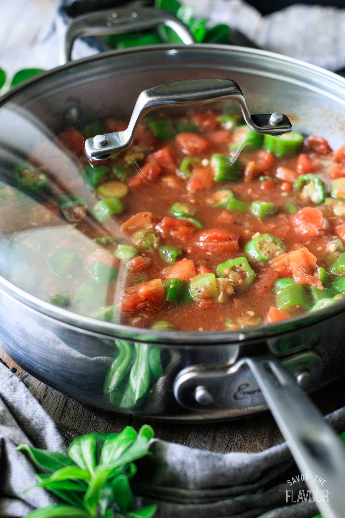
distance from the green basil leaf at (47,458) to the pan side handle at (118,26) is roughly 31 cm
The green basil leaf at (47,458) appears at a camera distance of 39 cm.
The depth of the metal utensil handle at (180,99) is 43 cm.
The range offset of the pan side handle at (118,26) beyond the point at (190,315) is 10 cm.
The 3D distance between the metal utensil handle at (180,99) and the point at (116,215) comes to 9 cm.
Looking through the camera, the point at (116,215) is about 48 cm away.
The point at (46,218) sits 46 cm from the camera.
